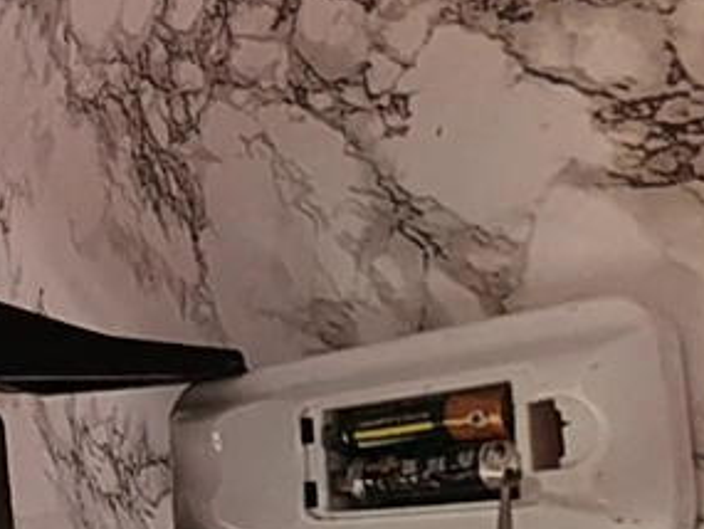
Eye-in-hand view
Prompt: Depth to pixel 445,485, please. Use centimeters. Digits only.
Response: 15.6

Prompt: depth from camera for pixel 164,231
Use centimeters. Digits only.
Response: 29.1

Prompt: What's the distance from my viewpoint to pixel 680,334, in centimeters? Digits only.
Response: 14.9

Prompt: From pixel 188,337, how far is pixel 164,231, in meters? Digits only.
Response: 0.043

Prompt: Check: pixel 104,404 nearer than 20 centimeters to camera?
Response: no

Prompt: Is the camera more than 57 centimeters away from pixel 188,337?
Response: no

